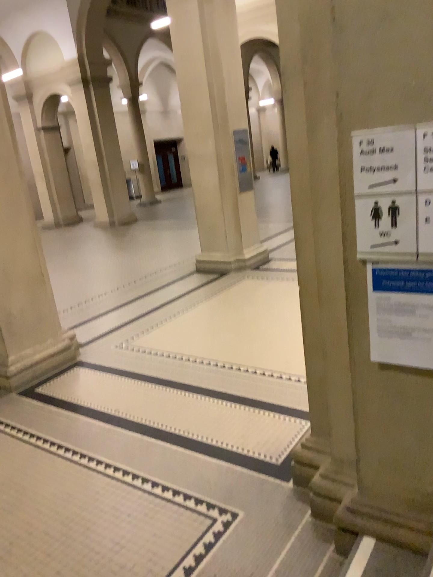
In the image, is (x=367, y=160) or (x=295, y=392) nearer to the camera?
(x=367, y=160)

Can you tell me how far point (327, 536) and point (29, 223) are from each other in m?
3.53

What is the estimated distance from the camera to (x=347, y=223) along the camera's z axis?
5.99ft

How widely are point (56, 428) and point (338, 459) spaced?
2098 mm

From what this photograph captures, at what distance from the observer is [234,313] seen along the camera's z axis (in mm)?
4910

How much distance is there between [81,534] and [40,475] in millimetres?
618

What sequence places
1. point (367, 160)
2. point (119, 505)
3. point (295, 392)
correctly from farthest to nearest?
point (295, 392) > point (119, 505) > point (367, 160)

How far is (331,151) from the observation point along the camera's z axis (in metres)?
1.89

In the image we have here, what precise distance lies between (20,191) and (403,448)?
12.4 feet

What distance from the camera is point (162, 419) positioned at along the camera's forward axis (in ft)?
11.0

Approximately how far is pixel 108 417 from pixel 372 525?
6.45ft

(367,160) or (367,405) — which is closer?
(367,160)

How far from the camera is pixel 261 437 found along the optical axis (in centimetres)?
313

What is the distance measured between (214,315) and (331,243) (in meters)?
2.96

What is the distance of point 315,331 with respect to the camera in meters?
2.20

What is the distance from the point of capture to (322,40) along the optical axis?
1.72 m

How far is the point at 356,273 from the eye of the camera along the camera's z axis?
6.08ft

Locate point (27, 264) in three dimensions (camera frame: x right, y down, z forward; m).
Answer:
(-1.72, -0.17, 4.36)

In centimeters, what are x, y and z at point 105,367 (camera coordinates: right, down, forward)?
(-97, 76, 424)

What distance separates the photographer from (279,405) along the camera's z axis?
329 centimetres

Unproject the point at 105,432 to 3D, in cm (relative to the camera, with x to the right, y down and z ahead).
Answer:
(-75, 104, 329)

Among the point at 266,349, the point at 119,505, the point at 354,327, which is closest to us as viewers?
the point at 354,327

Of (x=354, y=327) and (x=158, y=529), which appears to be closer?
(x=354, y=327)
